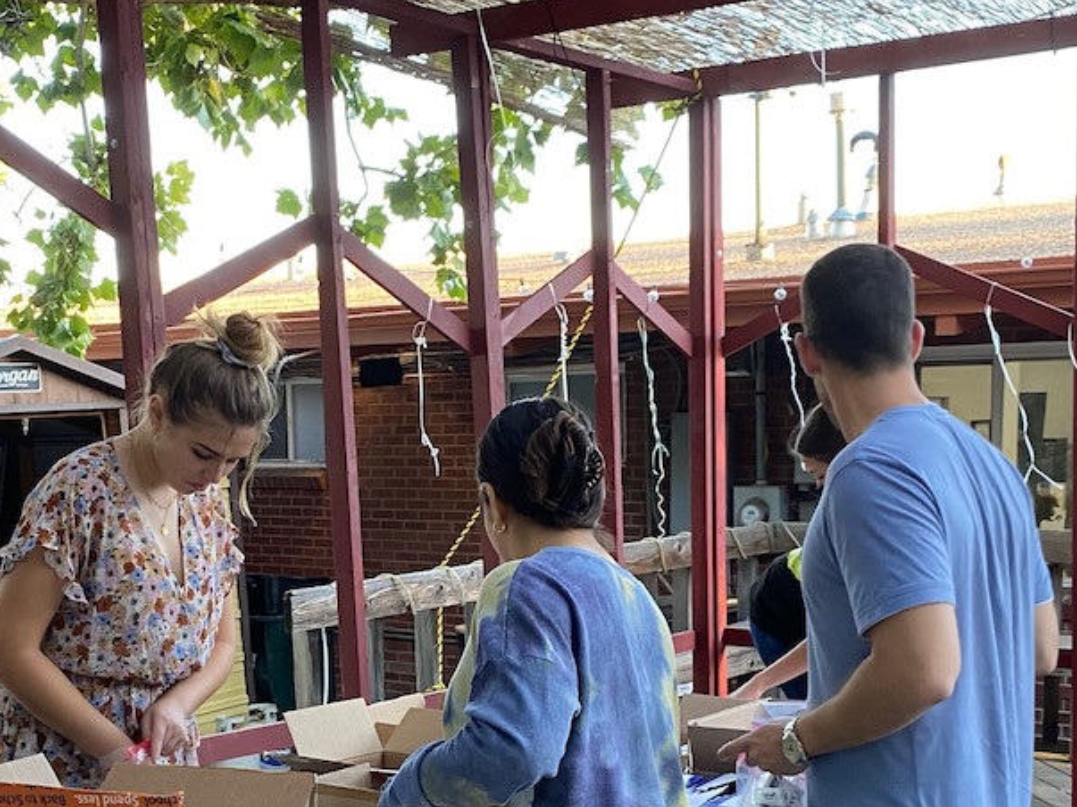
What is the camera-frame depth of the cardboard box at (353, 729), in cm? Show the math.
Edges: (284, 724), (440, 711)
Physical size across the view: about 27.5 cm
Apparent size = sqrt((440 - 284)^2 + (724 - 711)^2) = 157 px
Focal length: about 1470 px
Depth = focal length * physical size / apparent size = 1470 * 27.5 / 157 = 257.5 cm
